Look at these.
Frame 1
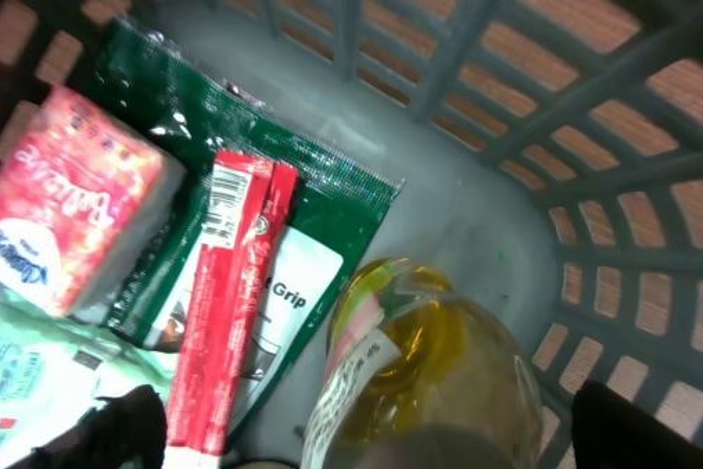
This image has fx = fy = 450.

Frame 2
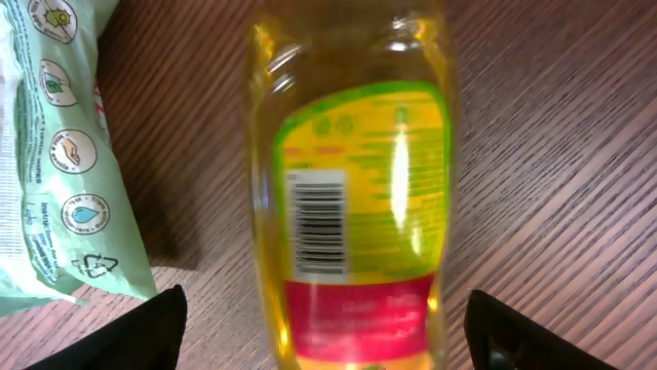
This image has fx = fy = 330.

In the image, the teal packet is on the left.
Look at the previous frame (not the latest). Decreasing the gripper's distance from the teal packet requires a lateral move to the left.
